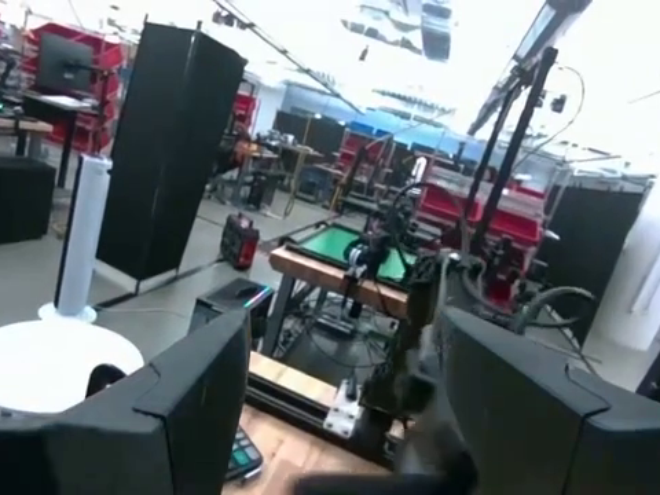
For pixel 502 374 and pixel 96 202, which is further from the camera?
pixel 96 202

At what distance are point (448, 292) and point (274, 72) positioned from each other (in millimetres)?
5778

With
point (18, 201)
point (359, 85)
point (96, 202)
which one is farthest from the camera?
point (359, 85)

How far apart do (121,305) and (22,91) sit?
2646mm

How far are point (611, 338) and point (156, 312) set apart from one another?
13.898 feet

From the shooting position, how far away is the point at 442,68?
17.265 ft

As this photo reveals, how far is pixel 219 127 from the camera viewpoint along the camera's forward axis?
3322 millimetres

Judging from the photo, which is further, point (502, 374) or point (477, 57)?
point (477, 57)

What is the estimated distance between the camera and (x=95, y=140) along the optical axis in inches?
185.99

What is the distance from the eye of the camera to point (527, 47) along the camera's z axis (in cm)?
304.7

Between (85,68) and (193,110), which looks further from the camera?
(85,68)

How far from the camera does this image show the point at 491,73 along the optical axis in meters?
5.16

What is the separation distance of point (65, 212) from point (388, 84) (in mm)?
3843

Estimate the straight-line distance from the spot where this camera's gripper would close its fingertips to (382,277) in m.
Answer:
1.93

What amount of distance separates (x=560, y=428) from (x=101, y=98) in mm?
5482

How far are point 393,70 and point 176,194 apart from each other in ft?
11.09

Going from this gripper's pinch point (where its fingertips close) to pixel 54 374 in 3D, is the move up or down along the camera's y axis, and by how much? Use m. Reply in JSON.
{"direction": "down", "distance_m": 0.282}

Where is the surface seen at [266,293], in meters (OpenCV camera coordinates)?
(-0.317, 0.227, 2.179)

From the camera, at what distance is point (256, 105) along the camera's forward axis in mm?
5765

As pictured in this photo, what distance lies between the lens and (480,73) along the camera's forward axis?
5194 mm

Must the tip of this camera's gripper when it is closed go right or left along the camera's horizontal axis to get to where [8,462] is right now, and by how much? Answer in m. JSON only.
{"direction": "left", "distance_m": 0.030}

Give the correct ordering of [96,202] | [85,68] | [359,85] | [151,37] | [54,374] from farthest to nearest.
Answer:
1. [359,85]
2. [85,68]
3. [151,37]
4. [96,202]
5. [54,374]

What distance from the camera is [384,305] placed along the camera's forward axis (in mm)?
1857

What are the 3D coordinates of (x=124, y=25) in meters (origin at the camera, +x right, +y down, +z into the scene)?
(-2.381, -2.570, 5.017)

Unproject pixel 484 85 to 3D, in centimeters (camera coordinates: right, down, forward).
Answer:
(177.3, -185.8, 520.9)

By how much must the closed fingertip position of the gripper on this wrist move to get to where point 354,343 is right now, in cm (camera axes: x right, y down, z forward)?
(13.6, 55.6, 257.7)

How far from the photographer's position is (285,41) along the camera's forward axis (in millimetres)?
5622
